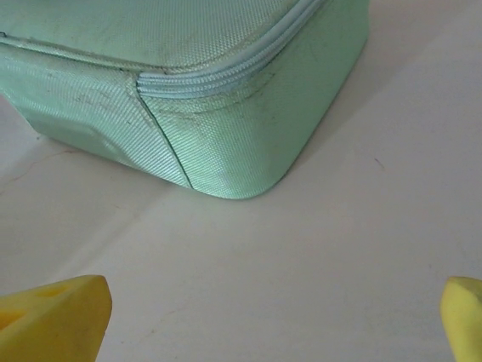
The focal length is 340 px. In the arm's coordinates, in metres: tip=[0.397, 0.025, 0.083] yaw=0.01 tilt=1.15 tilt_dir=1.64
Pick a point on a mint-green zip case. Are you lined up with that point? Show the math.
Mint-green zip case: at (178, 72)
Going straight down, the gripper lands at: (295, 348)
Error right in the picture ≈ -0.042 m
Error up in the picture ≈ 0.094 m
Picture right, in the arm's axes = (cos(yaw), sin(yaw)) = (cos(0.01), sin(0.01)) = (1.000, 0.010)
Picture up, in the arm's axes = (-sin(yaw), cos(yaw)) = (-0.010, 1.000)
Move = error right · picture right + error up · picture up = -0.042 · (1.000, 0.010) + 0.094 · (-0.010, 1.000) = (-0.043, 0.094) m
Goal = tip + move = (0.397, 0.025) + (-0.043, 0.094) = (0.354, 0.119) m
Distance to move = √((-0.043)² + 0.094²) = 0.103 m
Lined up (within 0.02 m)? 0.103 ≥ 0.02, so no
